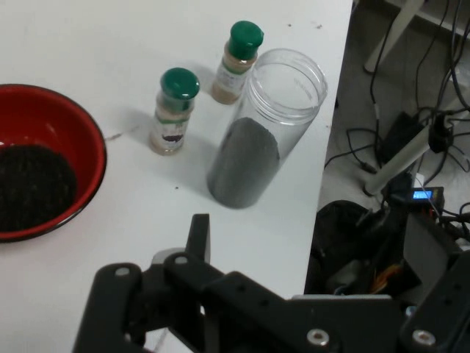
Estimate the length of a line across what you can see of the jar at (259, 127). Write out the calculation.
Actual size ≈ 5.8 cm
Endpoints: (234, 115), (294, 145)
Apparent size = √((294 - 234)² + (145 - 115)²) = 67 px
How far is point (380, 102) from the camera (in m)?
1.40
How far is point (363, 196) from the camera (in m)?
1.20
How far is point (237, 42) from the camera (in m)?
0.46
